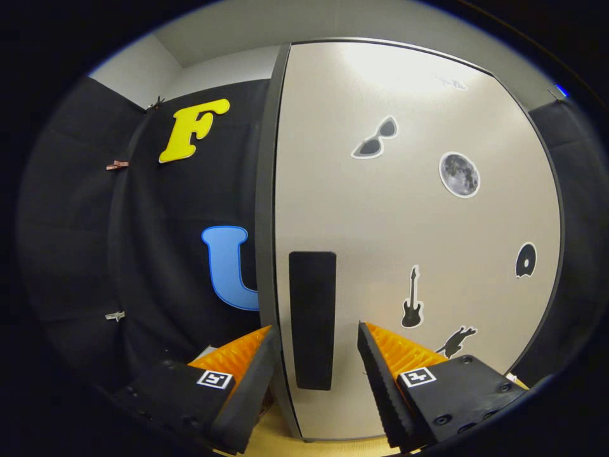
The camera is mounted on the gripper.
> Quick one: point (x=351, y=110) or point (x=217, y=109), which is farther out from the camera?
Point (x=217, y=109).
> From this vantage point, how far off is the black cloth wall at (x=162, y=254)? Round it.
Approx. 68 cm.
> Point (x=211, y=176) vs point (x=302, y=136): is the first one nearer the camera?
No.
